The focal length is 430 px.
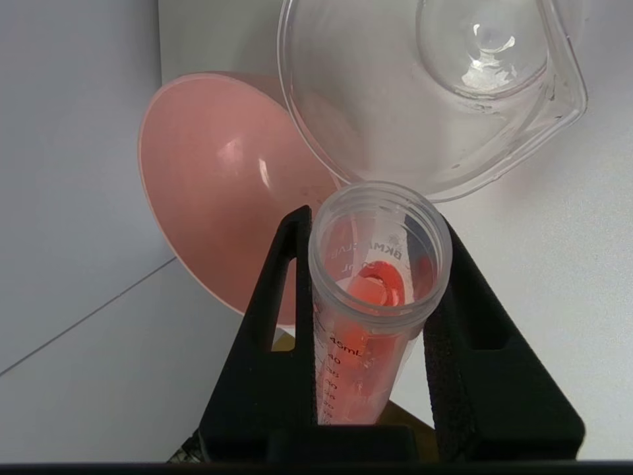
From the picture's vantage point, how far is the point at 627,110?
0.18 meters

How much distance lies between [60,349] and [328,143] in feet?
1.05

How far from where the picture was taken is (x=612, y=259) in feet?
0.69

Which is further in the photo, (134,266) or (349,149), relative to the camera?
(134,266)

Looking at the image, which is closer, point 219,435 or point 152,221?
point 219,435

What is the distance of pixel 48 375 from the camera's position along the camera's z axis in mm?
371

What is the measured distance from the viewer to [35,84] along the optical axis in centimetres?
24.6

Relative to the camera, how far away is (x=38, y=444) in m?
0.40

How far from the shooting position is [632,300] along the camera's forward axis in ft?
0.71

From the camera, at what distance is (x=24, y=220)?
11.14 inches

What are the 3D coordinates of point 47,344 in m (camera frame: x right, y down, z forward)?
(-0.221, 0.088, 0.354)

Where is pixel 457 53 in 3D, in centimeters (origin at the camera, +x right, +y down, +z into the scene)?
(6.8, -8.9, 20.2)

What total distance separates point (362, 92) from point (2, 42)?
7.53 inches

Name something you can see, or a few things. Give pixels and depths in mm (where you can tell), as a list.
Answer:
- bowl (206, 198): 291 mm
- beaker (437, 99)

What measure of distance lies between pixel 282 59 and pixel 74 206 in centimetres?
24.2

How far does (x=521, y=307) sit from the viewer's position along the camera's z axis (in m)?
0.26

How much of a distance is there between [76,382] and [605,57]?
47.2cm
